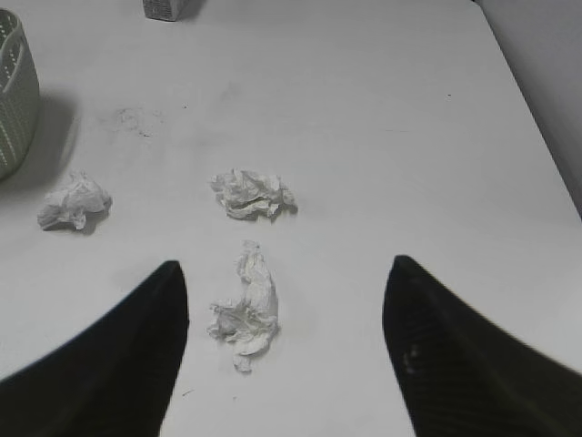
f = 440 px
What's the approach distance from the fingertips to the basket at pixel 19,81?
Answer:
Approx. 26.7 centimetres.
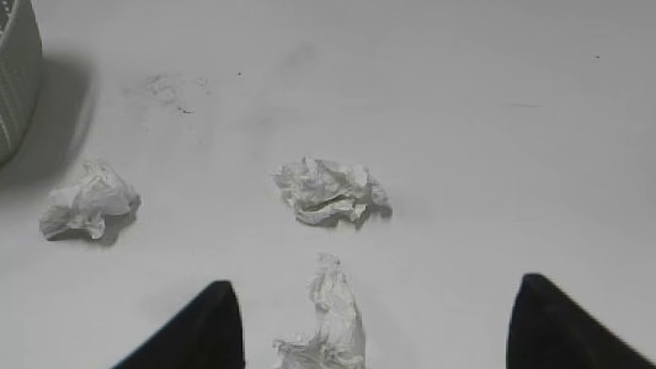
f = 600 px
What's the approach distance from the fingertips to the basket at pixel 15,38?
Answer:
Approx. 26.8 centimetres.
